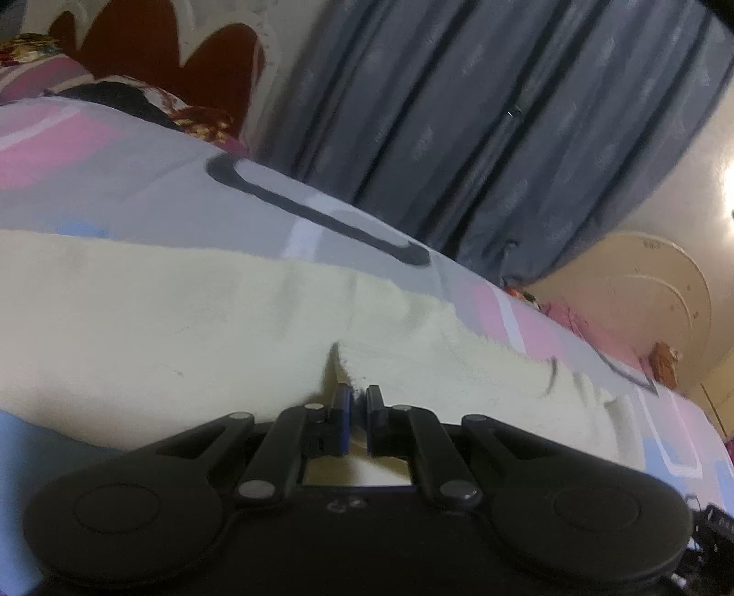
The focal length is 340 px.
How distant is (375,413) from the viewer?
4.34 inches

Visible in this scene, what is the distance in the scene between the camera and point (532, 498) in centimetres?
5.3

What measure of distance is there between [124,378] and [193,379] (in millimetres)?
34

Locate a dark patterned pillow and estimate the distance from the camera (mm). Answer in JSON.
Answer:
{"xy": [138, 102], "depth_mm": 566}

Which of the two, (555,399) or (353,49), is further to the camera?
(353,49)

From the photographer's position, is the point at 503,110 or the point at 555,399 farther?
the point at 503,110

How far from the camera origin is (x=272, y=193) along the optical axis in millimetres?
291

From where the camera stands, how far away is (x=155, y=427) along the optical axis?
12.0 centimetres

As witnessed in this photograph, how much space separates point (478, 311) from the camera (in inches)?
12.19

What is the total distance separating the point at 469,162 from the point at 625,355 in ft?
4.132

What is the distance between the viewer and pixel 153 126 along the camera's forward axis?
11.14 inches

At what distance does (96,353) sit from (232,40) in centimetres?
119.3

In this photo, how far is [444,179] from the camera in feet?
3.537

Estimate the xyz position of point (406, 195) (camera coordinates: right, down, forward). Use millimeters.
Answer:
(157, -397, 1107)

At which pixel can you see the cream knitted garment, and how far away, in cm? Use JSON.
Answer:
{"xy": [161, 321], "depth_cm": 15.4}

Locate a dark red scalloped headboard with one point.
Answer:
[152,50]

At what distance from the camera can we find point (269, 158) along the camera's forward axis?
3.451 feet

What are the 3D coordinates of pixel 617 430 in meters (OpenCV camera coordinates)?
(0.276, 0.126, 0.272)

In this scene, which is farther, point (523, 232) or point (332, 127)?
point (523, 232)

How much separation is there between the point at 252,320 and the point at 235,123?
1.105 meters

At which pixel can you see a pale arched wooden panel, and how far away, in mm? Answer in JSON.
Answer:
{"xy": [643, 298], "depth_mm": 1221}
